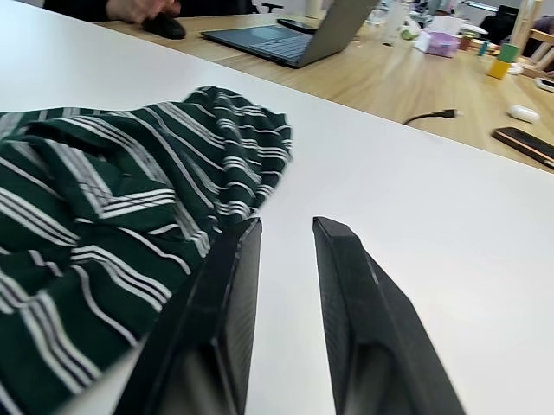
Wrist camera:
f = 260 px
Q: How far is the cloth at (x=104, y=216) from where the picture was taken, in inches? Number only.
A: 5.5
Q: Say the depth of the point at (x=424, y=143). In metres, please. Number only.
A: 0.342
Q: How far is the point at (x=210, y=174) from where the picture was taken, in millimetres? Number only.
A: 201
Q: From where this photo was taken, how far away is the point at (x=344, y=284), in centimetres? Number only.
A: 6.2
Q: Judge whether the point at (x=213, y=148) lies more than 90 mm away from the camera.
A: yes
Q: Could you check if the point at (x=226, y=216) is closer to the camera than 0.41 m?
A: yes
